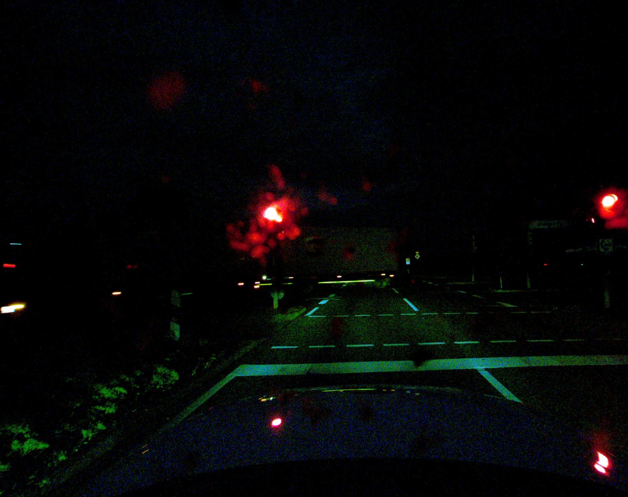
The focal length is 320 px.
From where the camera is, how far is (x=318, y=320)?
29.5ft

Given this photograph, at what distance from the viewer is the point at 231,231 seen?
56.0 ft

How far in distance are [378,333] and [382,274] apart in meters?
14.2

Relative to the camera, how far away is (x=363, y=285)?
2451 cm

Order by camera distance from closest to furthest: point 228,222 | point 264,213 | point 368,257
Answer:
point 264,213, point 228,222, point 368,257

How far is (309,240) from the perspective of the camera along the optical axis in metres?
19.4

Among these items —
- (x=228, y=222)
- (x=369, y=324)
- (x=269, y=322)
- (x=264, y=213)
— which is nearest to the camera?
(x=369, y=324)

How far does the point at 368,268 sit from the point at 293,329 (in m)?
12.7

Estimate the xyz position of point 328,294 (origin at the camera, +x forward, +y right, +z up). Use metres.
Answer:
(17.22, 0.78, -2.47)

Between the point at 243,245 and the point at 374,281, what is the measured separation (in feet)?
27.8

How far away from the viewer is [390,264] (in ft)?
66.1

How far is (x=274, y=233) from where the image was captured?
10917 mm

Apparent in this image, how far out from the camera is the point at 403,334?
6.69m

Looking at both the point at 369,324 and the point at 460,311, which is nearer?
the point at 369,324

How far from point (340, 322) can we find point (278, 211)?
15.5 feet

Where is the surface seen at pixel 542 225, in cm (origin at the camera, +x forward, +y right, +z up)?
(1595, 1248, 130)

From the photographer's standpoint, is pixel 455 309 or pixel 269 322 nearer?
pixel 269 322

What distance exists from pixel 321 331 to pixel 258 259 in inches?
433

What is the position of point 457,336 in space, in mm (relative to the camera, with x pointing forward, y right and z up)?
(6268, 2992, -1806)

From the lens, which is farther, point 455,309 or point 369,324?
point 455,309

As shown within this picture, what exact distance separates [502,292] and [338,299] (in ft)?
28.8

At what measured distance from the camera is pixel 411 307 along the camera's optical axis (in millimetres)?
10984

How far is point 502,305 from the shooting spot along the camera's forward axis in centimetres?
1055
